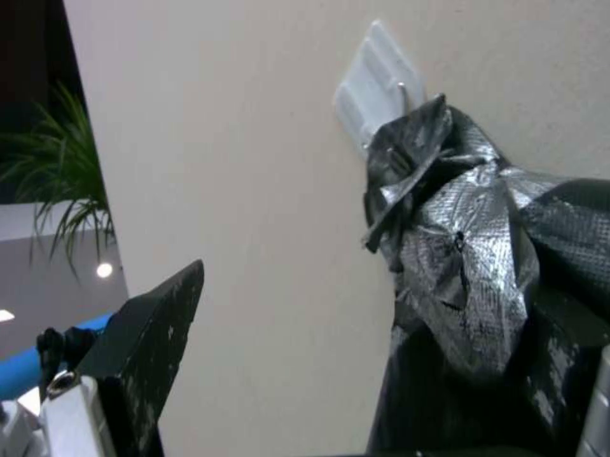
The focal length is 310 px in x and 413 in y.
Prompt: Which is at less depth: the spot at [599, 154] or the spot at [280, 126]? Answer in a sentence.
Response: The spot at [599, 154] is the nearer one.

Prompt: Who's closer to the camera, the spot at [241, 396] or the spot at [284, 133]? Answer in a sentence.
Response: The spot at [284, 133] is closer.

Prompt: Let me know the depth of the spot at [55, 349]. Tell me briefly.
Response: About 33.4 inches from the camera.

Prompt: Compute the depth of the spot at [341, 330] in camera coordinates. Answer in a sentence.
Response: I'd say 7.4 inches.

Prompt: For this image, determine the depth of the spot at [303, 240]. Answer in a sentence.
Response: That's 8.2 inches.

